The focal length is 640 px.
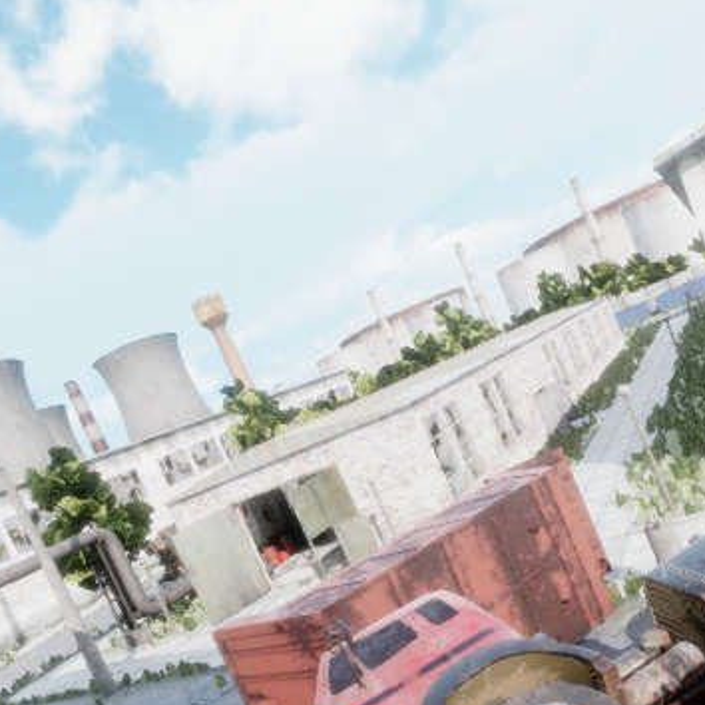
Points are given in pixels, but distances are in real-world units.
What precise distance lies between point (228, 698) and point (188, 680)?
3.53 m

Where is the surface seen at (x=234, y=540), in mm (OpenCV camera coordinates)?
(-4777, 7767, 25040)

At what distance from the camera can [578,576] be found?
38.1 feet

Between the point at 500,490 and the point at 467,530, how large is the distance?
4.64 feet

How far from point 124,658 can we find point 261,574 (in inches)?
261

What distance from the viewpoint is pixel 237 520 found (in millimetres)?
25429

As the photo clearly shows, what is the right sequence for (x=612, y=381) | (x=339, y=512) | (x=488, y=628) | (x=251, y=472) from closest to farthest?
(x=488, y=628) < (x=339, y=512) < (x=251, y=472) < (x=612, y=381)

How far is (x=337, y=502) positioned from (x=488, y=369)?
10567 mm

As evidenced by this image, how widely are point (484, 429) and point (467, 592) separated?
16.0 m

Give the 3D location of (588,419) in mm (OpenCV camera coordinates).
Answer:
(12297, 3697, 32665)

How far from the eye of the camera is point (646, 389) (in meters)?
34.0

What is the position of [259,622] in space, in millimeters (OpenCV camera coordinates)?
(-1526, 4508, 10020)

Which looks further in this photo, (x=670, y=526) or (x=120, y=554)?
(x=120, y=554)

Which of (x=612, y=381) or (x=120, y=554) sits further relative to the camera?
(x=612, y=381)

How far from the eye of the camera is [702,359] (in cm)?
3486

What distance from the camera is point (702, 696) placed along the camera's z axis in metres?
5.53

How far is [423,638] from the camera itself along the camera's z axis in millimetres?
6662

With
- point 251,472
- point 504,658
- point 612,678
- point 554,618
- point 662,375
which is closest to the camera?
point 612,678

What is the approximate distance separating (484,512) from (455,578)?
130 cm

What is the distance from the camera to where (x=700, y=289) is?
76.2m

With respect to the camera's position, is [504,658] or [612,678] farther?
[504,658]

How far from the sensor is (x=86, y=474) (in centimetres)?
2867

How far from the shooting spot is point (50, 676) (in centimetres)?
2738
